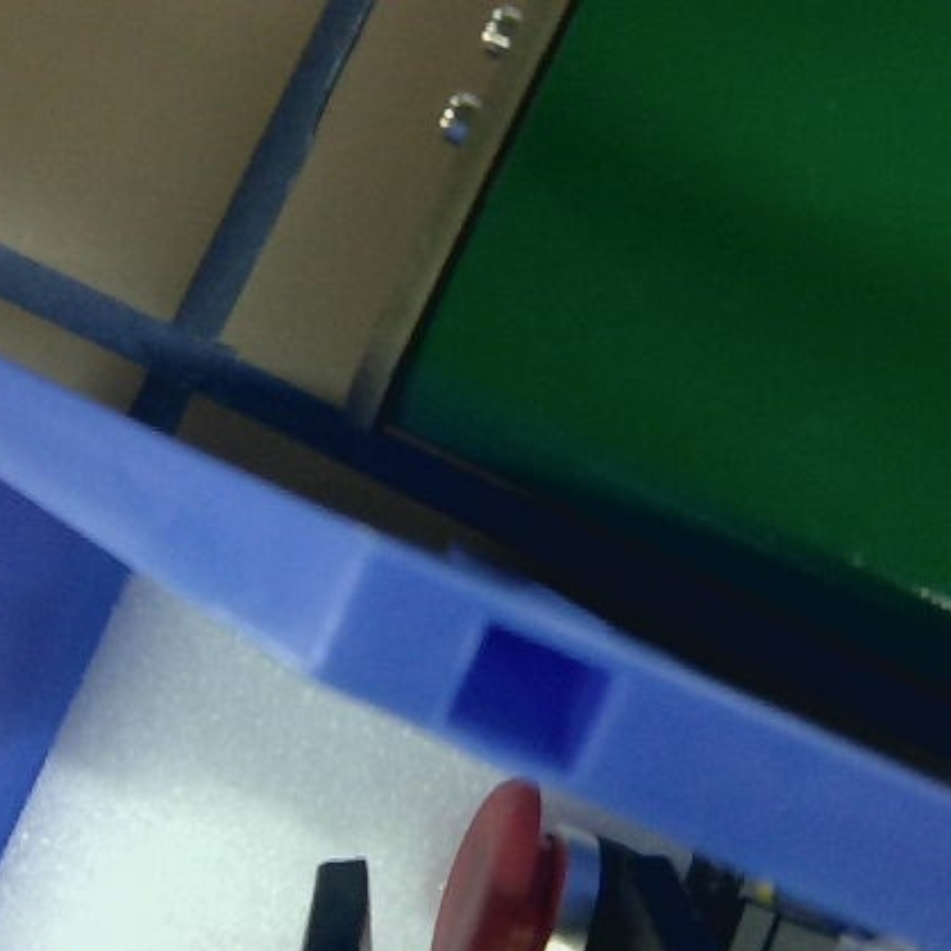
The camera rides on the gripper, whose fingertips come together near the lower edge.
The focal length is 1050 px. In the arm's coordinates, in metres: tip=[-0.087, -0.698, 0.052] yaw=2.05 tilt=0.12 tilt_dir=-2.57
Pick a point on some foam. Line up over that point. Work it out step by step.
Foam: pixel (207, 772)
Going straight down, the gripper lands at: (493, 926)
Error right in the image ≈ -0.050 m
Error up in the image ≈ 0.019 m
Image right, in the arm's axes = (cos(yaw), sin(yaw)) = (cos(2.05), sin(2.05)) = (-0.461, 0.887)
Image up, in the arm's axes = (-sin(yaw), cos(yaw)) = (-0.887, -0.461)
Move = error right * image right + error up * image up = -0.050 * (-0.461, 0.887) + 0.019 * (-0.887, -0.461) = (0.006, -0.053) m
Target = tip + move = (-0.087, -0.698) + (0.006, -0.053) = (-0.081, -0.751) m
Distance to move = sqrt(0.006^2 + (-0.053)^2) = 0.053 m
Lined up before the move (within 0.02 m)? 0.053 >= 0.02, so no
